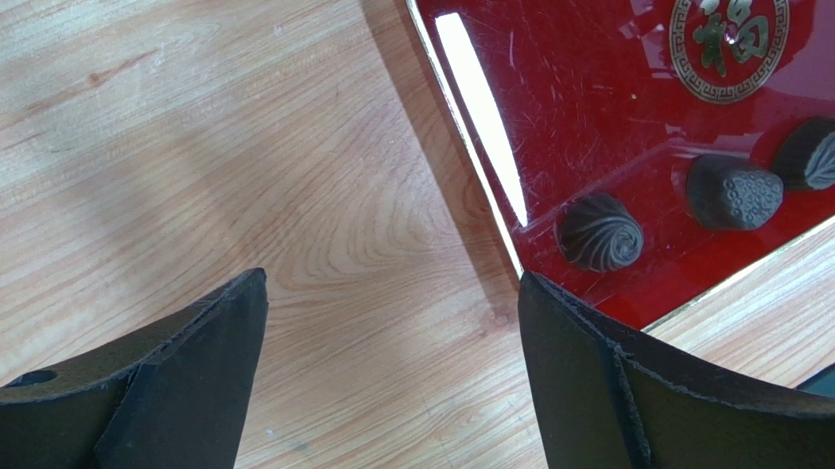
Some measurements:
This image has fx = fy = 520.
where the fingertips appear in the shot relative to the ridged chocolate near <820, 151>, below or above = Below
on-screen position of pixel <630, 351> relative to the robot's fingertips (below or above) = Below
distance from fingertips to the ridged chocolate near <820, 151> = 18 cm
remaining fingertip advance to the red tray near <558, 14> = 9 cm
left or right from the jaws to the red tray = Right
